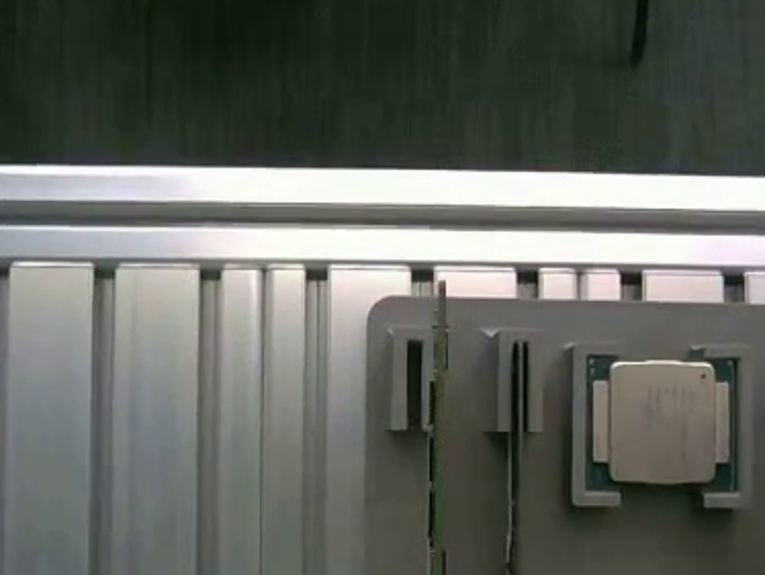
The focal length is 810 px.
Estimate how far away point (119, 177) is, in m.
0.302
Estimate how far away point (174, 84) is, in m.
1.138
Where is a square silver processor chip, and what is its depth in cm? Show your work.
Location: (663, 400)
Edges: (662, 361), (662, 483)
Span in pixels = 483 - 361 = 122 px
Real span ~ 4.3 cm
Depth = focal length * real span / span in pixels = 810 * 4.3 / 122 = 28.5 cm
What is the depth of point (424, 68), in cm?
115.8
